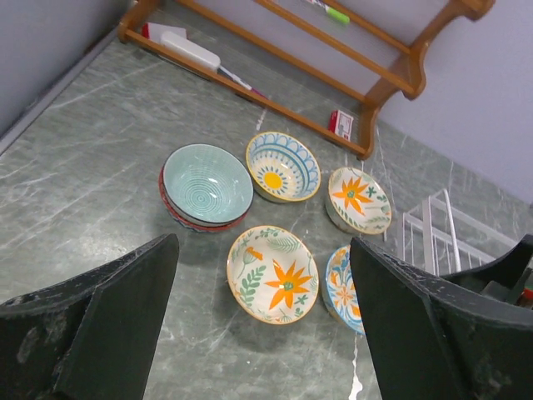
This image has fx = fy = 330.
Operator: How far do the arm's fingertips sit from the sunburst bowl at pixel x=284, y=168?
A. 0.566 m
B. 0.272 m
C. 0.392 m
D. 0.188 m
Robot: C
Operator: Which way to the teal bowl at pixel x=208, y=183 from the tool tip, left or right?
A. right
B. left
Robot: B
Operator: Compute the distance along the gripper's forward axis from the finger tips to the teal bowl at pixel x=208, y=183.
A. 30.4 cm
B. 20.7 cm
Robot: B
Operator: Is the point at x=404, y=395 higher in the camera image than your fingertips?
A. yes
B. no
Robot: B
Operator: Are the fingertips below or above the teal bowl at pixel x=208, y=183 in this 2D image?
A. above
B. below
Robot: B
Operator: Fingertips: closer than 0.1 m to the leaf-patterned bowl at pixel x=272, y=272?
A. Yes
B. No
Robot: B
